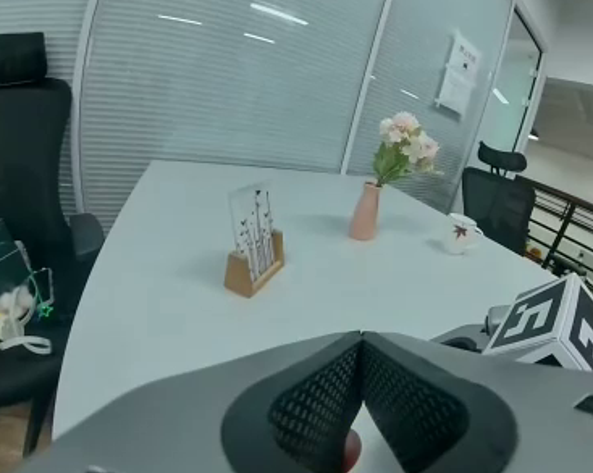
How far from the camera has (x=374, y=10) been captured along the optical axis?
78.3 cm

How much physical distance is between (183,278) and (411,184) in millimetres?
1401

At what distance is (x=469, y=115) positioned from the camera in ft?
4.185

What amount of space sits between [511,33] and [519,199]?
4.916 feet

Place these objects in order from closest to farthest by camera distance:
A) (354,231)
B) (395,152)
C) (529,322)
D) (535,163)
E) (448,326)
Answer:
(529,322) < (448,326) < (395,152) < (354,231) < (535,163)

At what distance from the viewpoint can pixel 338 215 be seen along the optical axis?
671 millimetres

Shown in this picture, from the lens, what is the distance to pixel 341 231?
582 millimetres

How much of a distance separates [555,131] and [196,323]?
5.208 metres

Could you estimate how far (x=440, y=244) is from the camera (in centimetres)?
58.9

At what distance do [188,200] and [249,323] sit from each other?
16.01 inches

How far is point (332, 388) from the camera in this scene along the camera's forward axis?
0.265ft

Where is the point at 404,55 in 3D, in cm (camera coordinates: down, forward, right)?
(-91.6, 93.8, 49.5)

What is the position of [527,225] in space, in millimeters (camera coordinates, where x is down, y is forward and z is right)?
(-30, 997, 1310)

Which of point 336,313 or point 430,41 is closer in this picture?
point 336,313

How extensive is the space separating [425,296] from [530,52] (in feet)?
8.967

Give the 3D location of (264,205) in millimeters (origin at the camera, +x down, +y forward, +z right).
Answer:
(-46, 379, -50)

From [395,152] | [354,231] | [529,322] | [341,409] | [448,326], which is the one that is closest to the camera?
[341,409]

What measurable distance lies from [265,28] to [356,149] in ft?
2.212

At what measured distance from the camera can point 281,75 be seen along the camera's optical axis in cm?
85.8

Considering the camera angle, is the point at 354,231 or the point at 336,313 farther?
the point at 354,231

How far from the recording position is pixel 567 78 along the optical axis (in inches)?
43.26

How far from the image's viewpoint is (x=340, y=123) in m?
1.035

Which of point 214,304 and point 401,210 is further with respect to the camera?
point 401,210
